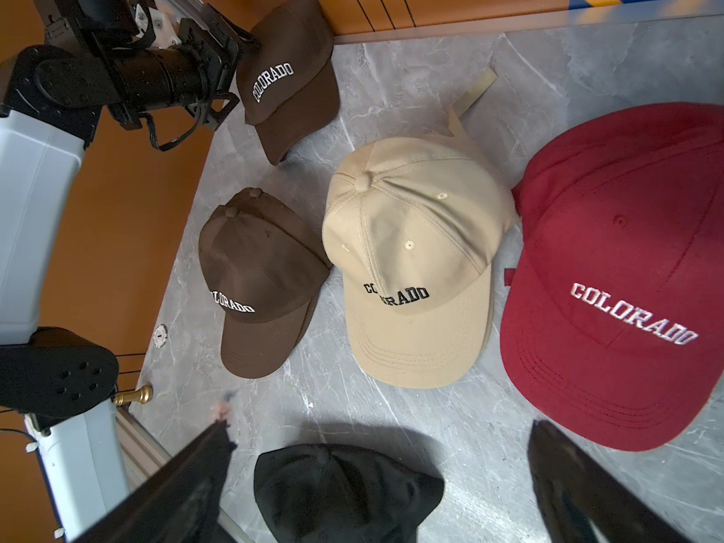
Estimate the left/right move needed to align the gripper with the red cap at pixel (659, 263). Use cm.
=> Roughly 17.5cm to the right for the red cap at pixel (659, 263).
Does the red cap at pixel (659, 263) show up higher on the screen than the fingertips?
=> Yes.
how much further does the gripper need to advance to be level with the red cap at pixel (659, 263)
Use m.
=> 0.111m more.
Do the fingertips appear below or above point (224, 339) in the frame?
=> In the frame, the fingertips are below point (224, 339).
